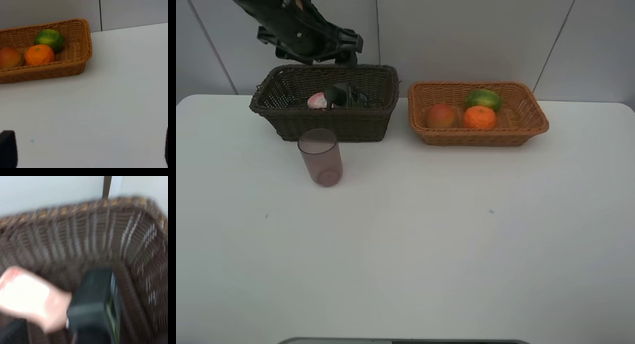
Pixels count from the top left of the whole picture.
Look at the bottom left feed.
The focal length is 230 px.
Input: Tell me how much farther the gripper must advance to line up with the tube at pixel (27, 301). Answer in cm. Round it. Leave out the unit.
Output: 15
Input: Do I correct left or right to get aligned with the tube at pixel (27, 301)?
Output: left
